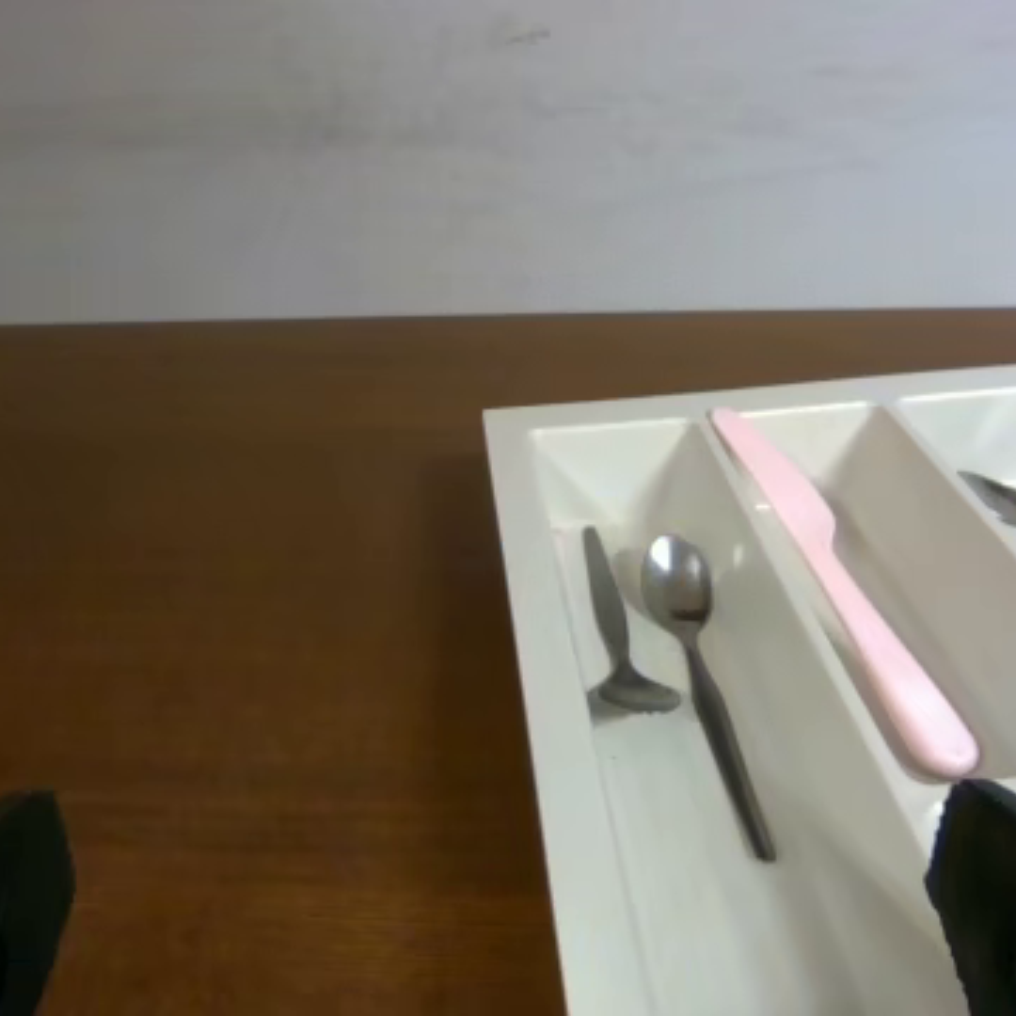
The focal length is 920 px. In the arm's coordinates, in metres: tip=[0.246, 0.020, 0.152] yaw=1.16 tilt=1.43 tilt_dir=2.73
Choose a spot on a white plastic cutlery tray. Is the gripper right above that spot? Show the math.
White plastic cutlery tray: at (715, 932)
Spot straight below the gripper: below the picture
Error right in the picture ~ 0.052 m
Error up in the picture ~ 0.086 m
Picture right, in the arm's axes = (cos(yaw), sin(yaw)) = (cos(1.16), sin(1.16)) = (0.399, 0.917)
Picture up, in the arm's axes = (-sin(yaw), cos(yaw)) = (-0.917, 0.399)
Move = error right * picture right + error up * picture up = 0.052 * (0.399, 0.917) + 0.086 * (-0.917, 0.399) = (-0.058, 0.082) m
Goal = tip + move = (0.246, 0.020) + (-0.058, 0.082) = (0.188, 0.102) m
Length of the move = sqrt((-0.058)**2 + 0.082**2) = 0.100 m
Lined up (within 0.02 m)? 0.100 >= 0.02, so no
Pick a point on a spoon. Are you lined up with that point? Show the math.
Spoon: at (678, 574)
Spot straight below the gripper: below the picture
Error right in the picture ~ 0.063 m
Error up in the picture ~ 0.231 m
Picture right, in the arm's axes = (cos(yaw), sin(yaw)) = (cos(1.16), sin(1.16)) = (0.399, 0.917)
Picture up, in the arm's axes = (-sin(yaw), cos(yaw)) = (-0.917, 0.399)
Move = error right * picture right + error up * picture up = 0.063 * (0.399, 0.917) + 0.231 * (-0.917, 0.399) = (-0.187, 0.150) m
Goal = tip + move = (0.246, 0.020) + (-0.187, 0.150) = (0.059, 0.170) m
Length of the move = sqrt((-0.187)**2 + 0.150**2) = 0.240 m
Lined up (within 0.02 m)? 0.240 >= 0.02, so no
